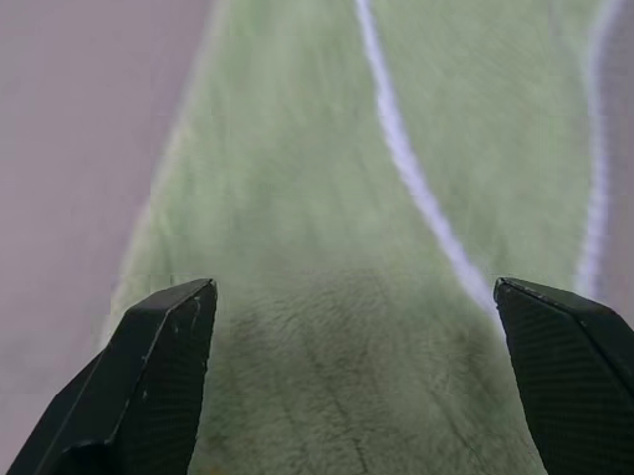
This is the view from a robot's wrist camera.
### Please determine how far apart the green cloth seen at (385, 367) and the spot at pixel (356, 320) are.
About 13 mm

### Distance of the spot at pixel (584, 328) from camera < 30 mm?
No

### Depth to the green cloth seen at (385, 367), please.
About 110 mm

